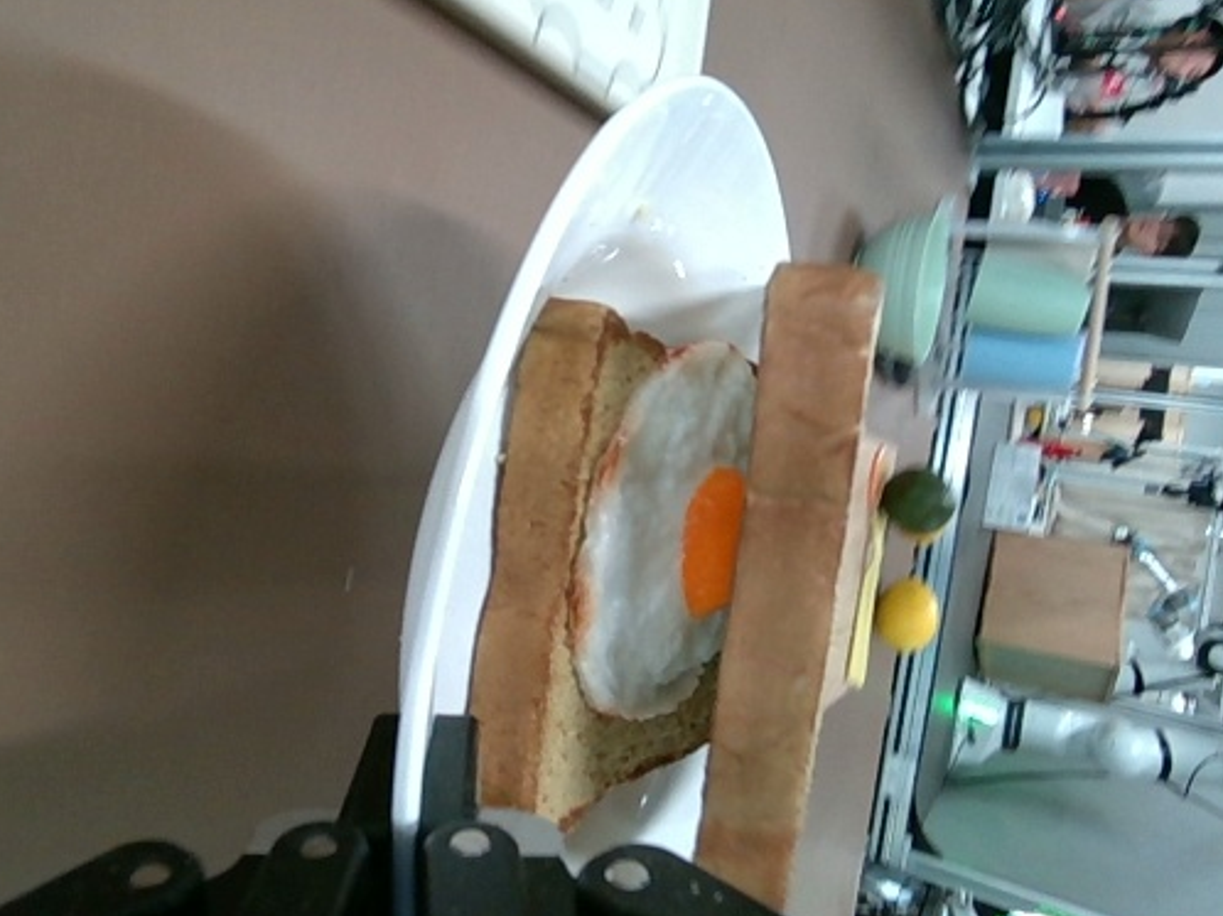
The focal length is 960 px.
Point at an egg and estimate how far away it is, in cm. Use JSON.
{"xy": [664, 509], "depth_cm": 17.9}
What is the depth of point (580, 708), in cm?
17.6
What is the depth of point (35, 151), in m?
0.174
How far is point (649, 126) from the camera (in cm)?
16.7
